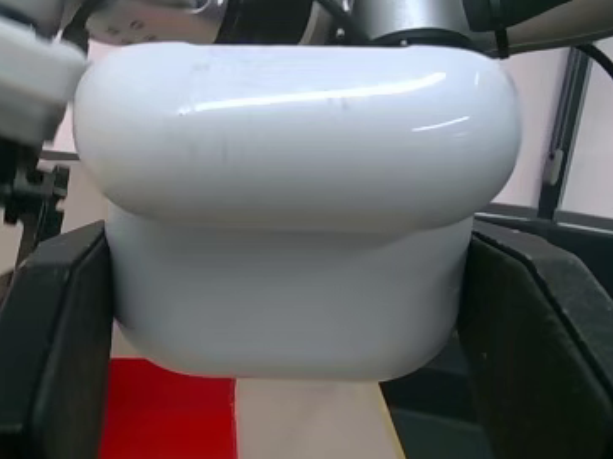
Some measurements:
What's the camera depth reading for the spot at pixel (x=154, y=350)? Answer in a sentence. The camera sees the spot at pixel (x=154, y=350) at a depth of 0.095 m.
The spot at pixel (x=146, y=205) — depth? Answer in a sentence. The estimated depth of the spot at pixel (x=146, y=205) from the camera is 0.078 m.
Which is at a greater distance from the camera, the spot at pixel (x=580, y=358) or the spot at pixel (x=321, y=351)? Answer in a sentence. Of the pair the spot at pixel (x=580, y=358) and the spot at pixel (x=321, y=351), the one farther out is the spot at pixel (x=321, y=351).
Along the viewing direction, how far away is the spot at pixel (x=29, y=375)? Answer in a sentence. The distance from the camera to the spot at pixel (x=29, y=375) comes out to 0.061 m.
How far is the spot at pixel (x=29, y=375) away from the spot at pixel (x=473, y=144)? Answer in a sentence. Going straight from the spot at pixel (x=29, y=375) to the spot at pixel (x=473, y=144) covers 0.053 m.
